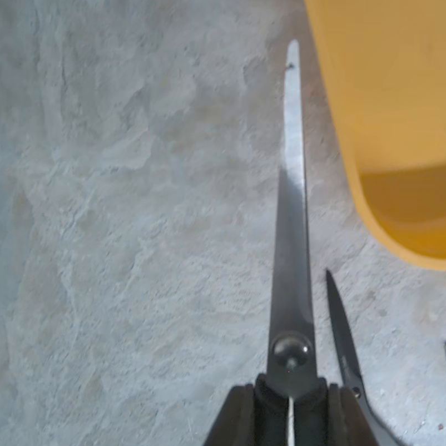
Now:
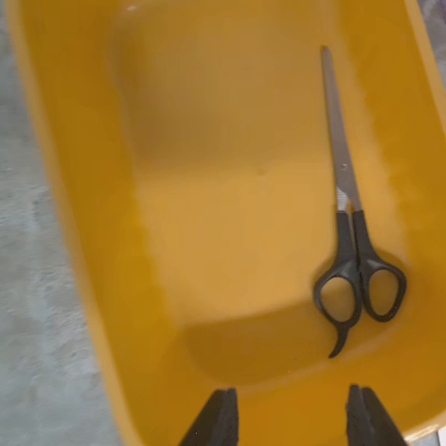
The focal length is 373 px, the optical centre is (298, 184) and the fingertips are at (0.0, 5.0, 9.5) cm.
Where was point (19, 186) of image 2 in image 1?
[233, 54]
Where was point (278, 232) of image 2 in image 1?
[442, 99]
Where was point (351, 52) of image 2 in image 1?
out of view
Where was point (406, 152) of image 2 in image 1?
out of view
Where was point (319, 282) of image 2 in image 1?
out of view
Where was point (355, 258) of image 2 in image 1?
out of view
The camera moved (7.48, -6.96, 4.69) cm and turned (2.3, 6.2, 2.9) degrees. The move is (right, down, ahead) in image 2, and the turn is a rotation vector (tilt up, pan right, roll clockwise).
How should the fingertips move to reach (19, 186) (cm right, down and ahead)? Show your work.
In image 1: (233, 54)
Lens distortion: small
With the camera's turn undone = (233, 54) rotated by (-2.3, -6.2, -2.9) degrees = (185, 72)
Disparity in x = 185 - 19 = 166 px
Pixels from centre = 185 - 298 = -113 px
Depth = (focal length * move right - pixels from centre * move ahead) / disparity = (373 * 7.48 - (-113) * 4.69) / 166 = (2790.04 - (-529.97)) / 166 = 3320.01 / 166 = 20.0 cm
Right of the camera = (x - centre x) * depth / focal length = (19 - 298) * 20.0 / 373 = -15.0 cm
Down from the camera = (y - centre y) * depth / focal length = (186 - 184) * 20.0 / 373 = 0.1 cm
From the fingertips = (right, down, depth) - fingertips = (-15.0, 0.1, 20.0) - (0.0, 5.0, 9.5) = (-15.0, -4.9, 10.5) cm
If I closed now, would that point be between the fingertips? no
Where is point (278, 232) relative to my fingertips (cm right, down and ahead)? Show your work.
In image 1: (442, 99)
Lens distortion: small, but non-square pixels can throw off triangulation
Depth by eye ≈ 20.3 cm
Right of the camera ≈ -1.1 cm
Down from the camera ≈ 2.4 cm
From the fingertips = (right, down, depth) - fingertips = (-1.1, 2.4, 20.3) - (0.0, 5.0, 9.5) = (-1.1, -2.6, 10.8) cm
If I closed now, would that point be between the fingertips? no
